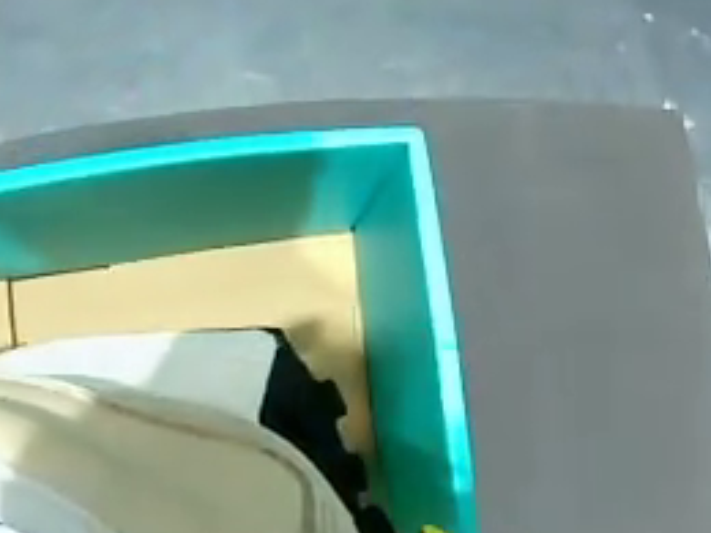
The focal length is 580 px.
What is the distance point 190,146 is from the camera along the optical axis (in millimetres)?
199

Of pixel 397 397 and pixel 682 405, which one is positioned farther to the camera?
pixel 682 405

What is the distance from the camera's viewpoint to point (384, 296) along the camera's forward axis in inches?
10.83

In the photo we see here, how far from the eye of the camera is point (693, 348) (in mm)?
380

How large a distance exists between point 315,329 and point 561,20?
4.355ft

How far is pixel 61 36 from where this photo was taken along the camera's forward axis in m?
1.096

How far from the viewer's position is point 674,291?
0.383 meters

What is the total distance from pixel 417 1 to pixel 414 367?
4.028 ft

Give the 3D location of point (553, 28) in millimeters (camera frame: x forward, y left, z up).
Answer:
(1322, -494, 611)

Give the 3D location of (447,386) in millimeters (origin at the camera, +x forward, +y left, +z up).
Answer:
(203, -33, -43)

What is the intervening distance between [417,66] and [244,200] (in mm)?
1081

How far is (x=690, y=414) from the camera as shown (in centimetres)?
37.2

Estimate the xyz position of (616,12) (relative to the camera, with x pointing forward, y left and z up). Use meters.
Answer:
(1.377, -0.709, 0.718)

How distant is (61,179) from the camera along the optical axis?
191 millimetres

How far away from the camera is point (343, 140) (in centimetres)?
20.7

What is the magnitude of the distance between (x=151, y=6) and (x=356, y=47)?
0.467 meters

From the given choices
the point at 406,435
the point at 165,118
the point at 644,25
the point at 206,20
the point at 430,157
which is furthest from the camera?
the point at 644,25

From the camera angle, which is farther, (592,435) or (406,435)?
(592,435)

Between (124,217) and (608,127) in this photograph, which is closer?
(124,217)

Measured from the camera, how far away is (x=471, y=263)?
36.1 centimetres

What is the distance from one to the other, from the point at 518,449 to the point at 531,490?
0.100 ft

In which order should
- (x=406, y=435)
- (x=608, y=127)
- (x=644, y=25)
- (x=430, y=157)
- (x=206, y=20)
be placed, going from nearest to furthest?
(x=406, y=435), (x=430, y=157), (x=608, y=127), (x=206, y=20), (x=644, y=25)

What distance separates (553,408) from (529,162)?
0.165m
